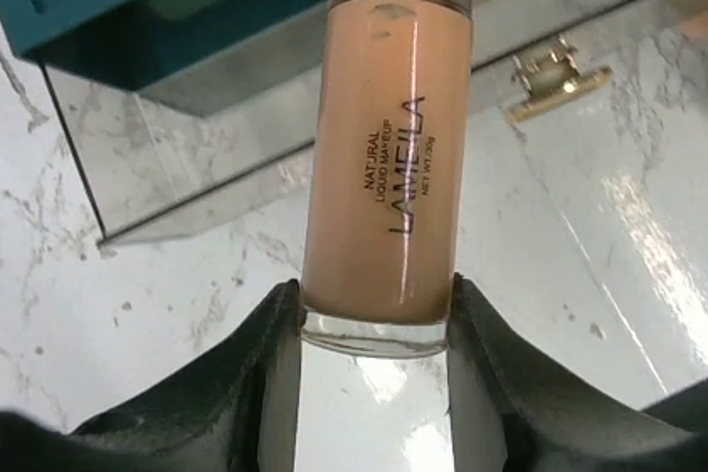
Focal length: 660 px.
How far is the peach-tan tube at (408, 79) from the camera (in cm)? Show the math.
Real span ≈ 3.0 cm
Opposite edges: (323, 72), (467, 85)
Span in pixels = √((467 - 323)² + (85 - 72)²) = 145 px
Distance from the camera = focal length × real span / span in pixels = 660 × 3.0 / 145 = 13.7 cm
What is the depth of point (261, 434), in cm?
8.6
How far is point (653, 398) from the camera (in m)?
0.344
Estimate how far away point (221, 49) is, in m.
0.291
